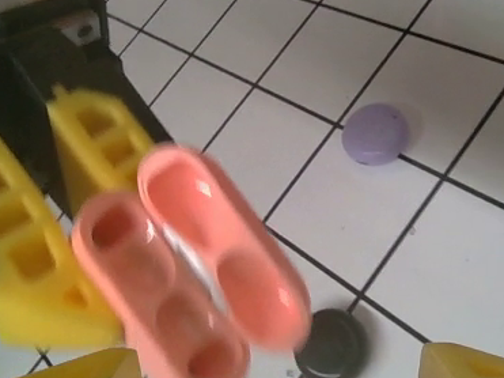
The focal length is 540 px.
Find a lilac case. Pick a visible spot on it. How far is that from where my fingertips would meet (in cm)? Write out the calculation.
Where the fingertips would meet: pixel (279, 373), depth: about 9.3 cm
Lilac case: pixel (378, 135), depth: about 38.9 cm
Ahead = object depth - fingertip depth = 38.9 - 9.3 = 29.6 cm
Right of the fingertips: about 7.8 cm
Down from the fingertips: about -6.4 cm
Distance = sqrt(ahead^2 + right^2 + down^2) = sqrt(29.6^2 + 7.8^2 + (-6.4)^2) = 31.3 cm
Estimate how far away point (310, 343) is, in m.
0.342
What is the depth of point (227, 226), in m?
0.133
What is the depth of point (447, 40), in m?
0.425
